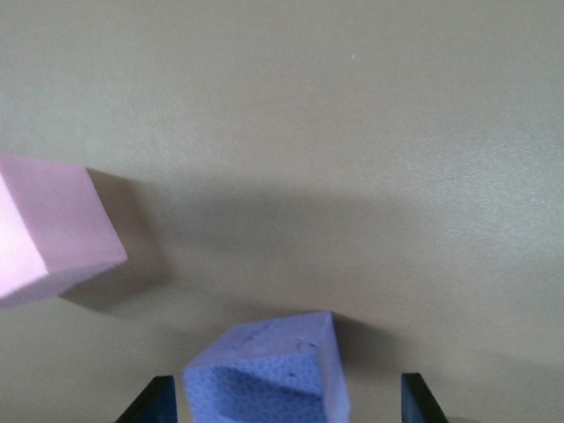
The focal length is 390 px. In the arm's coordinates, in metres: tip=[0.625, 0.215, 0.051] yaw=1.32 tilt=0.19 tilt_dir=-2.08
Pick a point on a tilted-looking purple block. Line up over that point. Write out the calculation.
Tilted-looking purple block: pixel (268, 397)
Going straight down, the gripper lands at: (289, 379)
Offset right in the image ≈ -0.007 m
Offset up in the image ≈ -0.006 m
Image right, in the arm's axes = (cos(yaw), sin(yaw)) = (cos(1.32), sin(1.32)) = (0.248, 0.969)
Image up, in the arm's axes = (-sin(yaw), cos(yaw)) = (-0.969, 0.248)
Move = offset right · image right + offset up · image up = -0.007 · (0.248, 0.969) + (-0.006) · (-0.969, 0.248) = (0.004, -0.008) m
Goal = tip + move = (0.625, 0.215) + (0.004, -0.008) = (0.629, 0.207) m
Distance to move = √(0.004² + (-0.008)²) = 0.009 m
Lined up to begin with (within 0.02 m)? 0.009 < 0.02, so yes
